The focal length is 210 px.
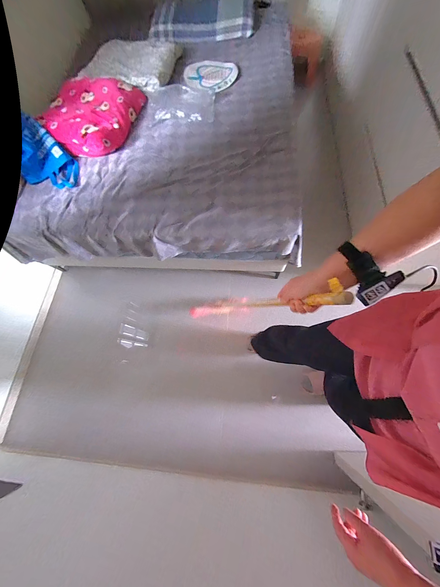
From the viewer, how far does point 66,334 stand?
1420 mm

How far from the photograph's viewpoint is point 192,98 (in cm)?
105.3

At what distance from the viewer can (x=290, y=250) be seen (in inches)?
35.05

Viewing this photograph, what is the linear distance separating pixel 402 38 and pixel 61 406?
2297 mm

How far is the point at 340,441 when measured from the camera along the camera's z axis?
3.084 ft

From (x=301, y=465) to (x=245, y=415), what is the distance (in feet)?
1.015

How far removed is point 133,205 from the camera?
90.1cm

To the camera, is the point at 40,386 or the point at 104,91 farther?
the point at 40,386

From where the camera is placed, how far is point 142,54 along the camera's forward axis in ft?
3.808

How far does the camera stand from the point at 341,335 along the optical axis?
500mm

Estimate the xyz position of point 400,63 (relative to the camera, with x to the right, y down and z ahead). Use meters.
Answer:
(0.739, -0.942, 0.847)

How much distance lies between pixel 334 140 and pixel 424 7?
0.498m

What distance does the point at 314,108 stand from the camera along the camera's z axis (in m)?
1.064

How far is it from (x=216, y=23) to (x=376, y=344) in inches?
74.46

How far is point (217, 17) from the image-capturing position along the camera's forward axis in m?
1.199

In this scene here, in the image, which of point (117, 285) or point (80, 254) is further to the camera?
point (117, 285)

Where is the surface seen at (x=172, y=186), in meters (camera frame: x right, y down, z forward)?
(-0.212, -0.480, 0.926)

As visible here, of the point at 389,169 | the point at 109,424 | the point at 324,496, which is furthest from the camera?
the point at 389,169

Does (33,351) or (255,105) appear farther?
(33,351)

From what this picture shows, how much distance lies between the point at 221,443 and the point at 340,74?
199.1cm

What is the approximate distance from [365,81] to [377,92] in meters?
0.074

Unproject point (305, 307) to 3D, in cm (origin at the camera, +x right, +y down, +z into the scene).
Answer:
(17.1, 2.7, 41.1)

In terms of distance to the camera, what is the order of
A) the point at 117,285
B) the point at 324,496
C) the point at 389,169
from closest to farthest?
the point at 324,496 → the point at 389,169 → the point at 117,285
